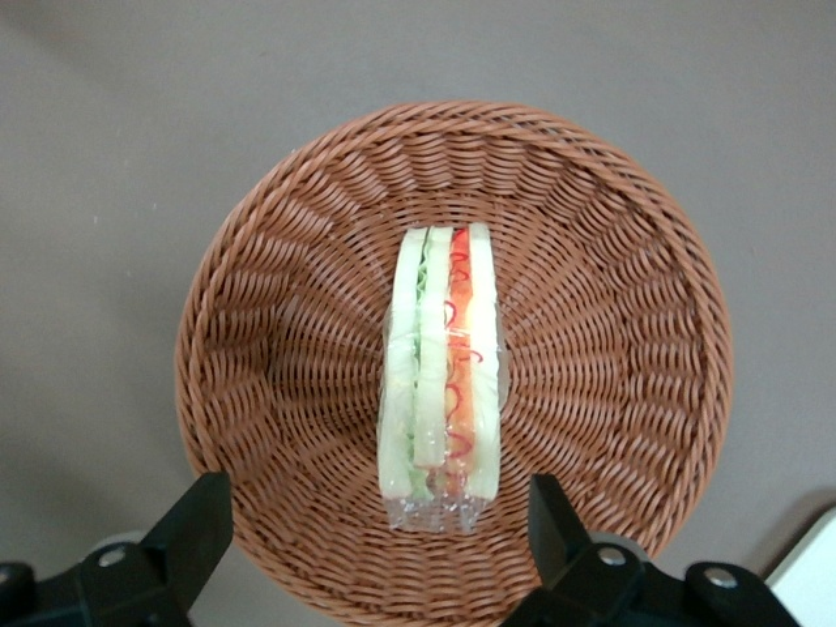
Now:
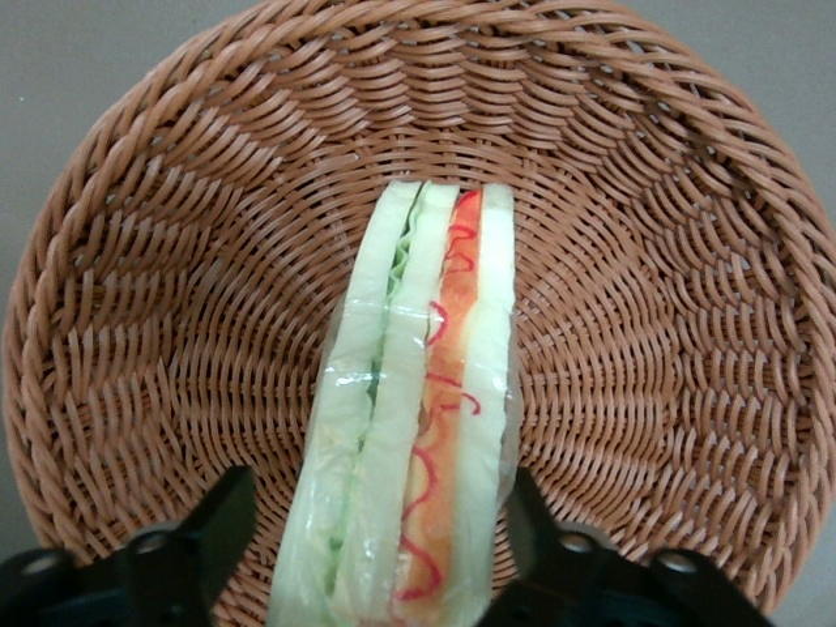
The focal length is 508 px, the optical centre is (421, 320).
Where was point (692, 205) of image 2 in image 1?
[608, 220]
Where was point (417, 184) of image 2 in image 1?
[425, 229]
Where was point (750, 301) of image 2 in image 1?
[656, 278]
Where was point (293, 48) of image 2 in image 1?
[341, 159]
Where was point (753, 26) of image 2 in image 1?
[636, 96]
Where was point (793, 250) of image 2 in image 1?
[670, 241]
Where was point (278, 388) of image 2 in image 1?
[346, 379]
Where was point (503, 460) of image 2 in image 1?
[500, 384]
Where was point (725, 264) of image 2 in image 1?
[636, 255]
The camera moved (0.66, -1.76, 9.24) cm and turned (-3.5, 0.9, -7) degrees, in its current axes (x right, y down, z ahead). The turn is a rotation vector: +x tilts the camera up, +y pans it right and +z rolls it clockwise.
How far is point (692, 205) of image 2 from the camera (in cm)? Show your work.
Same point in image 1: (608, 220)
Lens distortion: small
With the camera's turn undone = (608, 220) rotated by (3.5, -0.9, 7) degrees = (614, 211)
Disparity in x = 614 − 692 = -78 px
Pixels from centre = 614 − 421 = 193 px
Depth = (focal length × move right − pixels from centre × move ahead) / disparity = (508 × 0.66 − 193 × 9.24) / (-78) = (335.28 − 1783.32) / (-78) = -1448.04 / (-78) = 18.6 cm
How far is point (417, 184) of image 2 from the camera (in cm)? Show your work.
Same point in image 1: (425, 229)
Lens distortion: small
With the camera's turn undone = (425, 229) rotated by (3.5, -0.9, 7) degrees = (430, 197)
Disparity in x = 430 − 417 = 13 px
Pixels from centre = 430 − 421 = 9 px
Depth = (focal length × move right − pixels from centre × move ahead) / disparity = (508 × 0.66 − 9 × 9.24) / 13 = (335.28 − 83.16) / 13 = 252.12 / 13 = 19.4 cm
